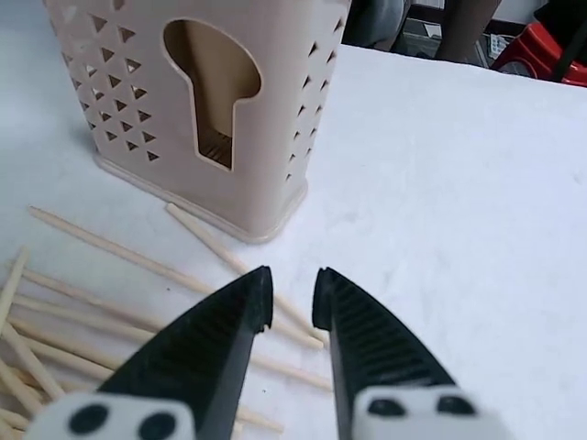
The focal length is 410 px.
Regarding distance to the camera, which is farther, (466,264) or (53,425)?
(466,264)

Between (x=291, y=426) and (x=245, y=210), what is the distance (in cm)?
12.2

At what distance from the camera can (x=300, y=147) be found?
237 millimetres

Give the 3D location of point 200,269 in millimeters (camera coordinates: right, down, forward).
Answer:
(-64, 31, 260)

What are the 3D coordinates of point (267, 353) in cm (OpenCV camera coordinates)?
(-2.0, 7.5, 23.4)

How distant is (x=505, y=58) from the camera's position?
1133 mm

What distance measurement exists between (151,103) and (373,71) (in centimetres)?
27.0

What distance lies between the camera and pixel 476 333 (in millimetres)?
261

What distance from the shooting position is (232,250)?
272 mm

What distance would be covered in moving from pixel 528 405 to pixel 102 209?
289 millimetres

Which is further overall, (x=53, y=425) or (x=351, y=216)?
(x=351, y=216)

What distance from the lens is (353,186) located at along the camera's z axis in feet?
1.06

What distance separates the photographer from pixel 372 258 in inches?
11.23

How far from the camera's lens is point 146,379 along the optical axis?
3.31 inches

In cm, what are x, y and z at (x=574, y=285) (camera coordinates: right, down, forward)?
(19.3, 4.6, 29.5)

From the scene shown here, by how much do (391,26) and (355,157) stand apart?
0.28m

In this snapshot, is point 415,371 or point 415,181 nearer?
point 415,371

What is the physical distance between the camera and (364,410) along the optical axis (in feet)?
0.25

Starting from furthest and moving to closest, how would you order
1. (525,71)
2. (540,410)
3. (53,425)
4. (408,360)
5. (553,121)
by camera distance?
(525,71)
(553,121)
(540,410)
(408,360)
(53,425)

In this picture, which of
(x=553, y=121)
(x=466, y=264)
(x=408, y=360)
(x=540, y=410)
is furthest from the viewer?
(x=553, y=121)

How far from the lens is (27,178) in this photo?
0.928 feet

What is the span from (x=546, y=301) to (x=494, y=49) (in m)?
1.67

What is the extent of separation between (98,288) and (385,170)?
22.6 centimetres
